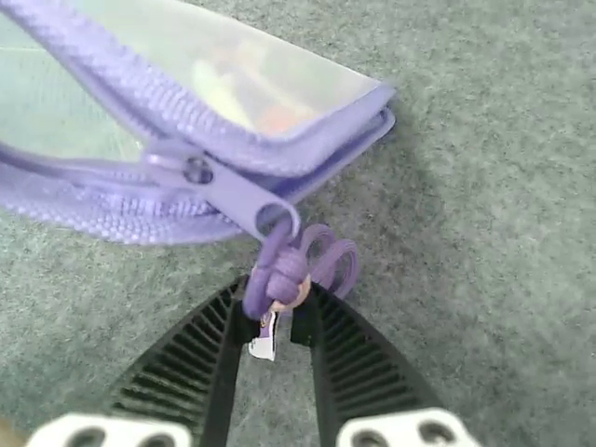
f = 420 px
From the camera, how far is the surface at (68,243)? 23.5 centimetres
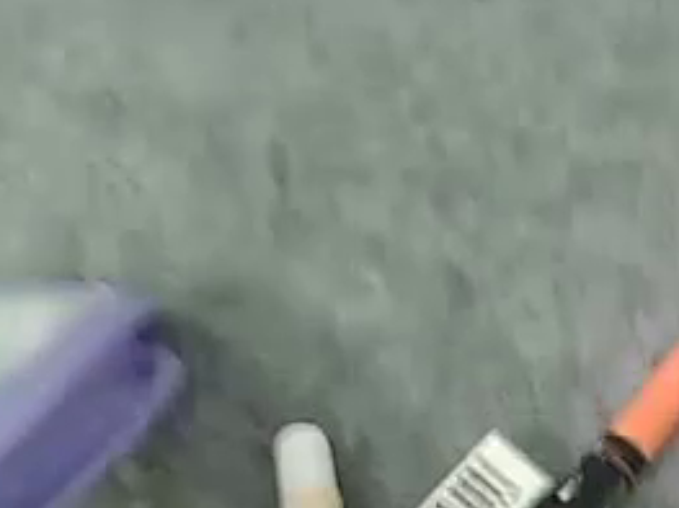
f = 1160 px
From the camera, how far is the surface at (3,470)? 19.7 centimetres
